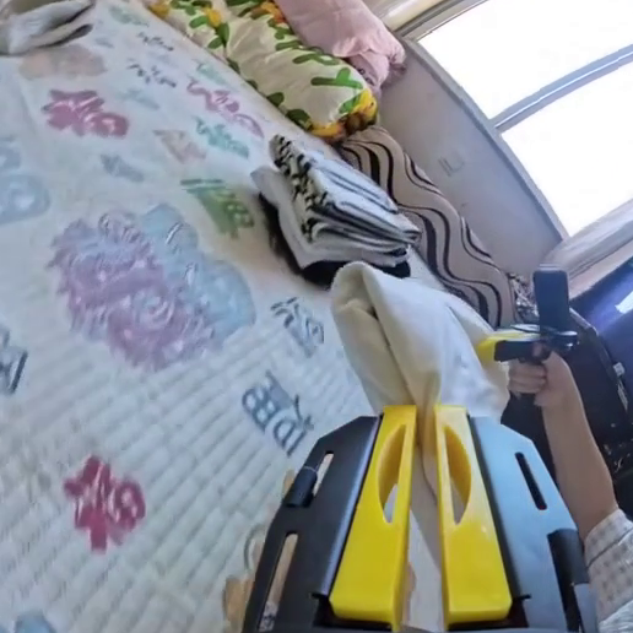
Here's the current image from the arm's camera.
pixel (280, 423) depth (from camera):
0.300 m
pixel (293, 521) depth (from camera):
0.074 m
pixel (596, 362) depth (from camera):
0.787 m
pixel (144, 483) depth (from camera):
0.191 m
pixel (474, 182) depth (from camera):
1.378 m
